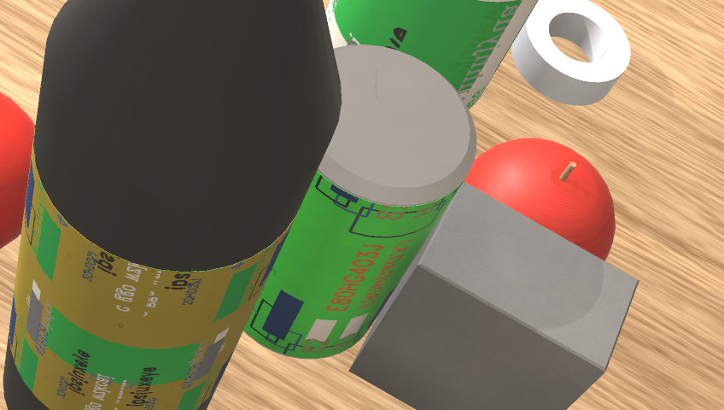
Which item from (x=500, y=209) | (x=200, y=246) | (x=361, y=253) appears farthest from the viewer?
(x=500, y=209)

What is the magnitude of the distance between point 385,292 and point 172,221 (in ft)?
0.549

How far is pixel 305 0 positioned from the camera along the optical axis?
11.00 inches

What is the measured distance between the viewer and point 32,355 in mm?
392

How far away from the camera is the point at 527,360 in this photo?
0.438 metres

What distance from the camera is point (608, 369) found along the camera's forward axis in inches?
20.90

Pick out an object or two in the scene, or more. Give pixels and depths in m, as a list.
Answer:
- box (496,315): 0.426 m

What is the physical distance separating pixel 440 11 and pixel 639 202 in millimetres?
151

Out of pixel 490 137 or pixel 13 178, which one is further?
pixel 490 137

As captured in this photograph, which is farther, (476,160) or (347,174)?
(476,160)

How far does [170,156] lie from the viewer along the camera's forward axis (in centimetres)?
28.7

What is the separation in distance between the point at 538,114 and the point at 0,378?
28.5 cm

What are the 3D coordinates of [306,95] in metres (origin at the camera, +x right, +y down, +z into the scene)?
(-0.013, -0.026, 0.295)

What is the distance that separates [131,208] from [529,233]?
0.610ft

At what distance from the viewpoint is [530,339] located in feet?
1.404

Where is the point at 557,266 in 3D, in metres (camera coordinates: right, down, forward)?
(0.070, 0.022, 0.441)

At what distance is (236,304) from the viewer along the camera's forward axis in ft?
1.171

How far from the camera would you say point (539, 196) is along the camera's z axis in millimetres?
489
